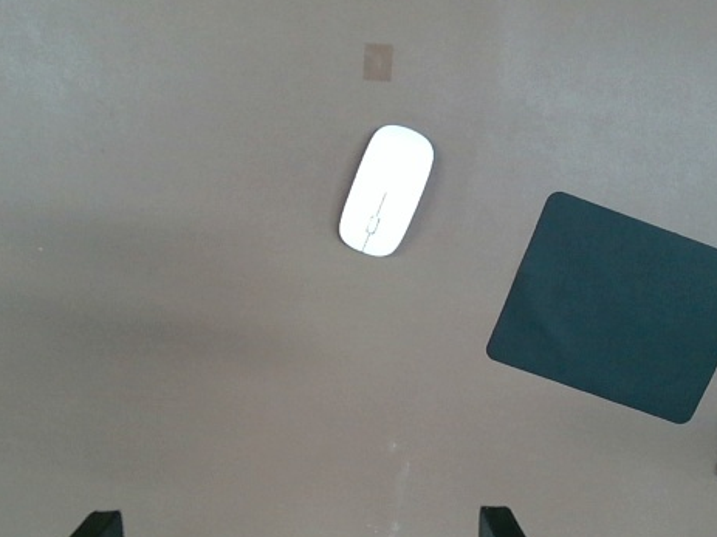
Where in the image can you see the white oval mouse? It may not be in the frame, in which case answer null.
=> 386,191
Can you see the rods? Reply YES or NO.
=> NO
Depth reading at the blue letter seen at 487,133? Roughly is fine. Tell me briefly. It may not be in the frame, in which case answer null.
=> null
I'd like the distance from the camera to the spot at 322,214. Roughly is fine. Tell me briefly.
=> The spot at 322,214 sits about 21 in away.
